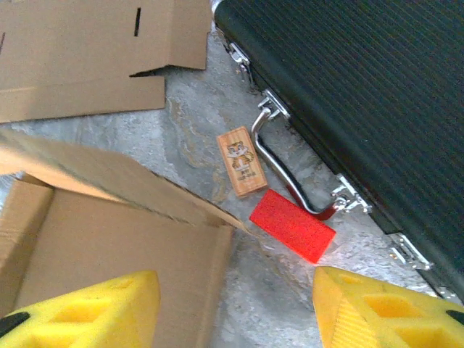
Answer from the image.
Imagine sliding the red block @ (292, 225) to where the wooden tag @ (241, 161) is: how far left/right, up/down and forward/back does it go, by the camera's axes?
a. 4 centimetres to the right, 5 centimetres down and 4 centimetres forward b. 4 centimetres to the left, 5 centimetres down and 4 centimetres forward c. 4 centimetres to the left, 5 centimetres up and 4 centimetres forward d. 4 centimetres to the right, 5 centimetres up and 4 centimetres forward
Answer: c.
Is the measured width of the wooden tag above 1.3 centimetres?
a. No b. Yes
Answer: b.
